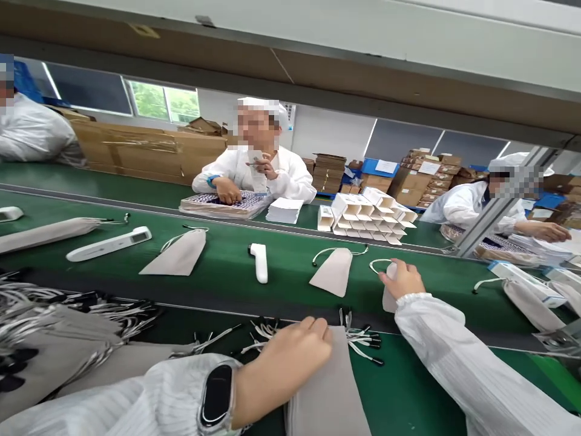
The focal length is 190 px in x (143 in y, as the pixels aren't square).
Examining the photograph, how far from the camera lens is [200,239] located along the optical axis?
0.53m

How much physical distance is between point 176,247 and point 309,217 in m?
0.57

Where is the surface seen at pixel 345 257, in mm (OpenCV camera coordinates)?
(143, 134, 468)

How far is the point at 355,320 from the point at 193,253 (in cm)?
39.9

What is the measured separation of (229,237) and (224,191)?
263 mm

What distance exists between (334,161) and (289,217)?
295.4 centimetres

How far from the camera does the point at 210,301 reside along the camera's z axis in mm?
364

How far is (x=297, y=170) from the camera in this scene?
927mm

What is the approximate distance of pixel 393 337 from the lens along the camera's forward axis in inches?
11.13

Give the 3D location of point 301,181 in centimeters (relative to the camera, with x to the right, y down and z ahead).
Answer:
(5.6, -23.0, 90.1)

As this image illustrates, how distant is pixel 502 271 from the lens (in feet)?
1.52

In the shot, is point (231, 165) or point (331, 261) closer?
point (331, 261)

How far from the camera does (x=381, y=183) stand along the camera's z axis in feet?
9.91

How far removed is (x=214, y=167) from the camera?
93.9 cm

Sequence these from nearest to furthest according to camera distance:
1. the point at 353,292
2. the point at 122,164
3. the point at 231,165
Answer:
the point at 353,292 < the point at 231,165 < the point at 122,164

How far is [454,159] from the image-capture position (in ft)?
9.15

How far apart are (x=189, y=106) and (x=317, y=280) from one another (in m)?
9.74

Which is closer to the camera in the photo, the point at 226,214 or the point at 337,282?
the point at 337,282

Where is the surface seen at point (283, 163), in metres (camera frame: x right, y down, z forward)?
(-0.025, -0.349, 0.926)

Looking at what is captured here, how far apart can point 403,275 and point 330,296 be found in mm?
158

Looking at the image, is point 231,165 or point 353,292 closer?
point 353,292

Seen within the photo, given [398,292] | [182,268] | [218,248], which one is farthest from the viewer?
[218,248]

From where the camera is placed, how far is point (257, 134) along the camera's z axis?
0.89 meters
